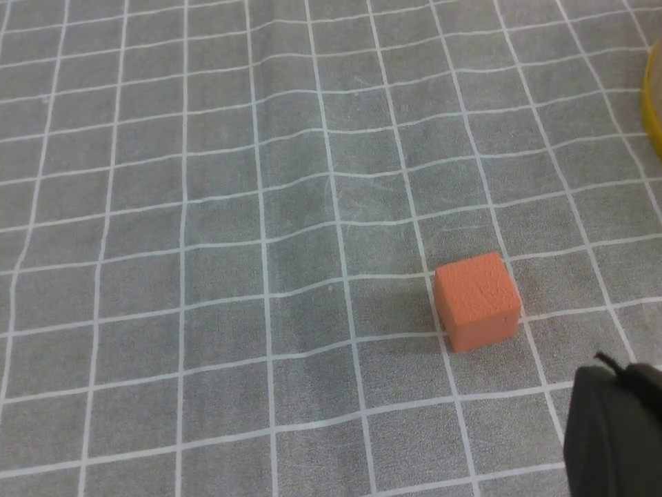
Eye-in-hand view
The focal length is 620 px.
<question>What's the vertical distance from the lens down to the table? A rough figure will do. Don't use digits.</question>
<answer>thirty-one centimetres</answer>
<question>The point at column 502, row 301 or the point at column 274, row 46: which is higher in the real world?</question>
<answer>the point at column 502, row 301</answer>
